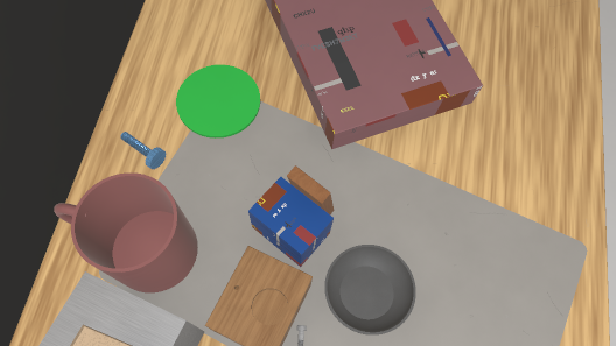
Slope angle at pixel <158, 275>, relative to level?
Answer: 90 degrees.
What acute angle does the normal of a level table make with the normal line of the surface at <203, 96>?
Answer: 0 degrees.
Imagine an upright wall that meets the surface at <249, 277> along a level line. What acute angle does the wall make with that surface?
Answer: 90 degrees.
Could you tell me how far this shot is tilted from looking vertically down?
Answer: 25 degrees.
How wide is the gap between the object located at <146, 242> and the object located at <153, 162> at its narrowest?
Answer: 4.3 centimetres.
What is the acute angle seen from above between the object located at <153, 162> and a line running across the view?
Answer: 36 degrees.
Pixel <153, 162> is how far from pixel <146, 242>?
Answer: 8.6 centimetres.
